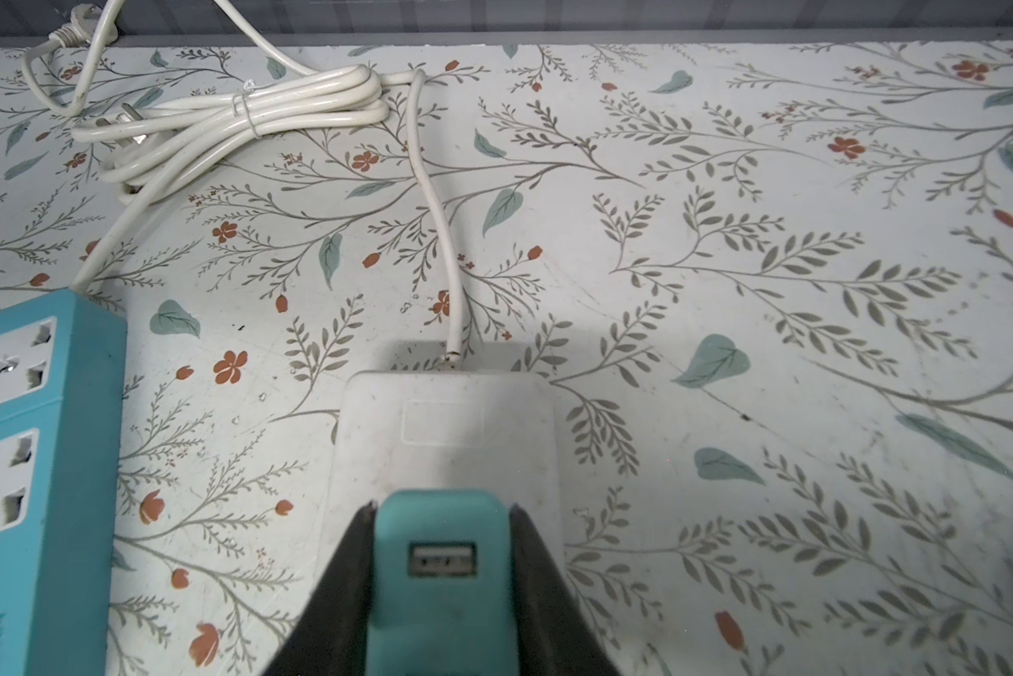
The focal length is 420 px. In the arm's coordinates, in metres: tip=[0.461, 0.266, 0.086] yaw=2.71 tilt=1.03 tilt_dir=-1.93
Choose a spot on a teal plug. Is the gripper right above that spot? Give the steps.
Teal plug: at (442, 589)
Going straight down, the gripper lands at: (439, 531)
Gap right in the picture ≈ 0.002 m
Gap up in the picture ≈ -0.010 m
Picture right, in the arm's axes = (cos(yaw), sin(yaw)) = (cos(2.71), sin(2.71)) = (-0.908, 0.418)
Picture up, in the arm's axes = (-sin(yaw), cos(yaw)) = (-0.418, -0.908)
Move = gap right × picture right + gap up × picture up = 0.002 × (-0.908, 0.418) + (-0.010) × (-0.418, -0.908) = (0.002, 0.010) m
Target = tip + move = (0.461, 0.266) + (0.002, 0.010) = (0.463, 0.276) m
Length of the move = √(0.002² + 0.010²) = 0.010 m
Lined up (within 0.02 m)? 0.010 < 0.02, so yes
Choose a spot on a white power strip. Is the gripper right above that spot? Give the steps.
White power strip: at (451, 421)
Going straight down, the gripper lands at: (439, 531)
Gap right in the picture ≈ -0.001 m
Gap up in the picture ≈ 0.036 m
Picture right, in the arm's axes = (cos(yaw), sin(yaw)) = (cos(2.71), sin(2.71)) = (-0.908, 0.418)
Picture up, in the arm's axes = (-sin(yaw), cos(yaw)) = (-0.418, -0.908)
Move = gap right × picture right + gap up × picture up = -0.001 × (-0.908, 0.418) + 0.036 × (-0.418, -0.908) = (-0.014, -0.033) m
Target = tip + move = (0.461, 0.266) + (-0.014, -0.033) = (0.447, 0.233) m
Length of the move = √((-0.014)² + (-0.033)²) = 0.036 m
Lined up (within 0.02 m)? 0.036 ≥ 0.02, so no
